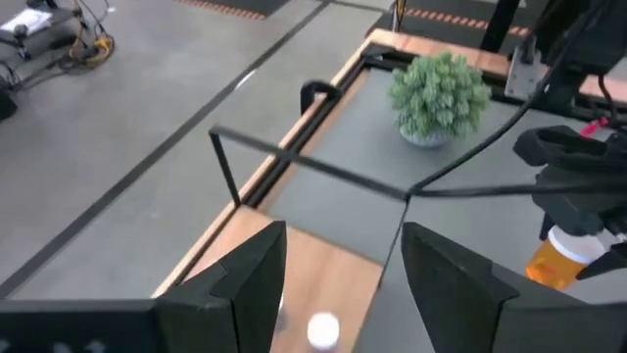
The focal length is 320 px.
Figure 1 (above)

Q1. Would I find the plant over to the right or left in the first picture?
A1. right

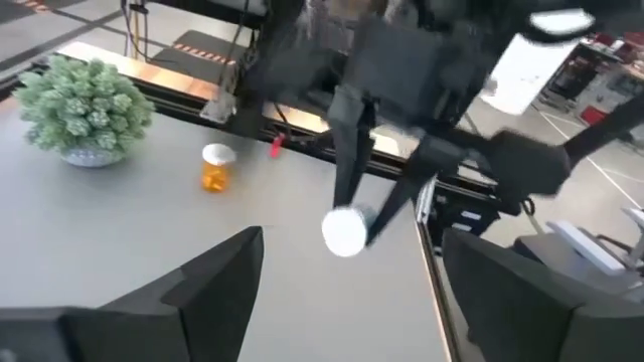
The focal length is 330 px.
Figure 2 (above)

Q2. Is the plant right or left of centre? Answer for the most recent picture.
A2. left

